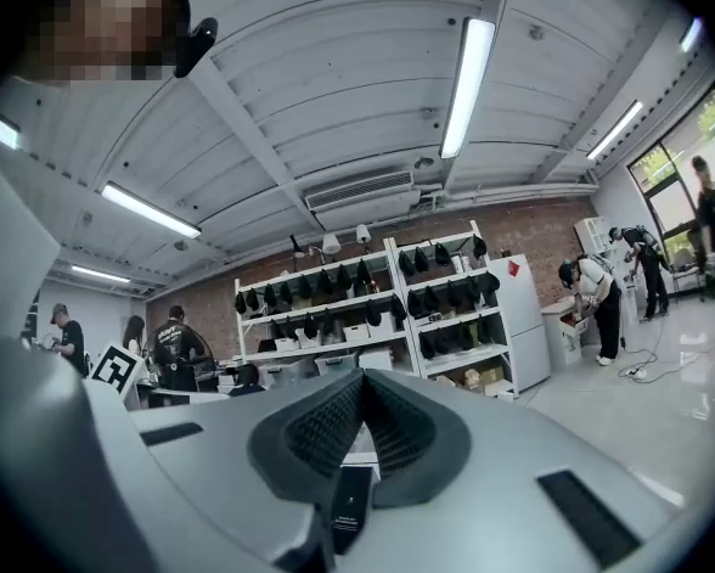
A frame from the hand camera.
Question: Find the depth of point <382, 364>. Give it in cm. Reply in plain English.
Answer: From where the picture was taken, point <382, 364> is about 183.7 cm away.

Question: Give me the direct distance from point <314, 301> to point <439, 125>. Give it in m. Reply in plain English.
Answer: The real-world distance between point <314, 301> and point <439, 125> is approximately 2.541 m.

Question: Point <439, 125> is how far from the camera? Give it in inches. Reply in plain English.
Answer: The z-distance from the camera to point <439, 125> is 58.9 in.

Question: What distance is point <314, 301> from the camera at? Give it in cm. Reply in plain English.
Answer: Point <314, 301> appears at a camera distance of 231.8 cm.

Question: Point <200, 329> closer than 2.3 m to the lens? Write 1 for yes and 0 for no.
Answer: 0

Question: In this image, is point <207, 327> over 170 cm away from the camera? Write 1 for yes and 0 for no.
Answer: 1

